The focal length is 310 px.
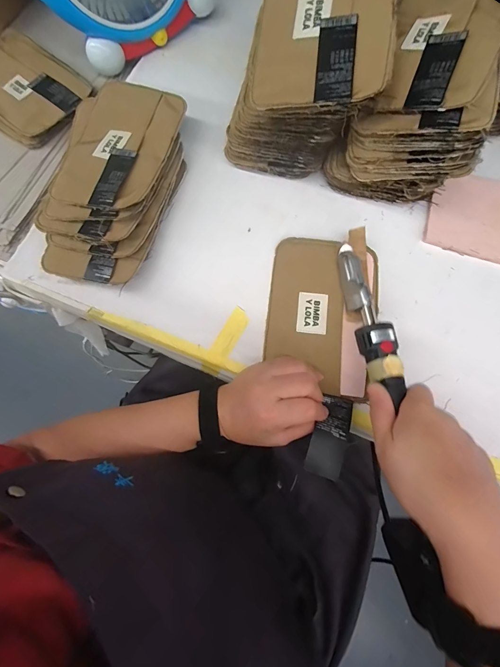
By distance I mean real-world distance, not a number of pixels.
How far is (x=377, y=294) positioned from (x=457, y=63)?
241 mm

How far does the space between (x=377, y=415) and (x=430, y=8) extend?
1.448 ft

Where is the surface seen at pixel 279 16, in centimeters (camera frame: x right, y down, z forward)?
(3.0, -32.6, 29.2)

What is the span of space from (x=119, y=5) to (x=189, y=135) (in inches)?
10.08

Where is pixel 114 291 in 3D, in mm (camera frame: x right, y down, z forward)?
(-165, -54, 377)

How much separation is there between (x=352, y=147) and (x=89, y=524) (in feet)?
1.393

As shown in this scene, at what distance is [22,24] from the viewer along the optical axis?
20.40 inches

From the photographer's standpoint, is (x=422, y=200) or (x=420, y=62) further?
(x=422, y=200)

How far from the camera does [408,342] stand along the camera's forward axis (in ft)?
1.221

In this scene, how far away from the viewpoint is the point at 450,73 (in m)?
0.288

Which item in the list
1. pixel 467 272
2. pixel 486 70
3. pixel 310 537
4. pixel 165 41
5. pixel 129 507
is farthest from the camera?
pixel 165 41

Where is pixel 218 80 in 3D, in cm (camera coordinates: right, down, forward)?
(-5.9, -47.2, 53.9)

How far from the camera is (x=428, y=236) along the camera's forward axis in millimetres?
389

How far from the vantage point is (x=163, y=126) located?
0.396 metres

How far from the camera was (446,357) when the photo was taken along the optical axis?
36.8 centimetres

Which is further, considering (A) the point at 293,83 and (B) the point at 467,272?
(B) the point at 467,272

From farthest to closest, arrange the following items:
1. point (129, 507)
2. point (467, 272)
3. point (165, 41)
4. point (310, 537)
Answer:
point (165, 41) → point (310, 537) → point (467, 272) → point (129, 507)

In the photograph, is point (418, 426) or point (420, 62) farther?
point (420, 62)

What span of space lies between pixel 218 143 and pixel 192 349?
0.306 m

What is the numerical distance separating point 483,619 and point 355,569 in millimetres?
263

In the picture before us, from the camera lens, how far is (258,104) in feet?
0.977

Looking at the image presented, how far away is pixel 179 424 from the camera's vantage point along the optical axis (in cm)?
35.2

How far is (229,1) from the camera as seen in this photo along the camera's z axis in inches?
18.27
